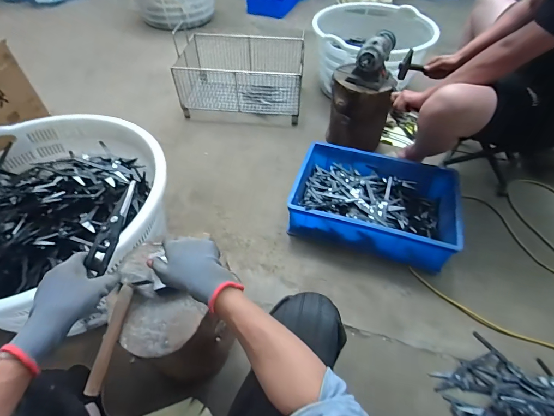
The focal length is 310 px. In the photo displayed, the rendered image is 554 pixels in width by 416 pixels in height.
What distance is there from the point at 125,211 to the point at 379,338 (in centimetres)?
84.2

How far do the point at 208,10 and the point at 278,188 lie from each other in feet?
6.23

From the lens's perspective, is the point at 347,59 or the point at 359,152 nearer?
the point at 359,152

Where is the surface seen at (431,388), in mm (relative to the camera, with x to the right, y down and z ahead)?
(385, 449, 779)

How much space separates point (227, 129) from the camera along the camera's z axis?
4.921 feet

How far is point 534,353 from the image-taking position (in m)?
0.80

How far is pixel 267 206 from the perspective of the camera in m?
1.15

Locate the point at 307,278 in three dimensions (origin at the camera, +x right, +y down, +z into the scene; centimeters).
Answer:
(9.6, 22.0, 97.5)

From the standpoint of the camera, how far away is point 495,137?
1.20 m

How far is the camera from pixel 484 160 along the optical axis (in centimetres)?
115.9

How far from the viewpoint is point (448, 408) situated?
745mm

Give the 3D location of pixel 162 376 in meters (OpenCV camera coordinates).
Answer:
(-0.298, 0.439, 0.816)

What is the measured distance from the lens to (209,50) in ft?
5.43

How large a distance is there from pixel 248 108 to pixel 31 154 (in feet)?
2.90

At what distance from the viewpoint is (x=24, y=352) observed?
341 millimetres

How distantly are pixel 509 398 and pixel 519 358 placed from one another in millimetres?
113

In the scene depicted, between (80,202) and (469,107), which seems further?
(80,202)

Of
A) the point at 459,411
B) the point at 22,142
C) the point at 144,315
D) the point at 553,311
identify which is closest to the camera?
the point at 144,315

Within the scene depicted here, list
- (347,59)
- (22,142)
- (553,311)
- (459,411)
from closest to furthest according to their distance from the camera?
(459,411) → (553,311) → (22,142) → (347,59)

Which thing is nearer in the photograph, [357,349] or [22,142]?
[357,349]

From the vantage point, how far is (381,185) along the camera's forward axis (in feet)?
3.60

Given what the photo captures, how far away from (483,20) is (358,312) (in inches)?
46.51

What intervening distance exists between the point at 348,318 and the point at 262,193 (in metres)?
0.53
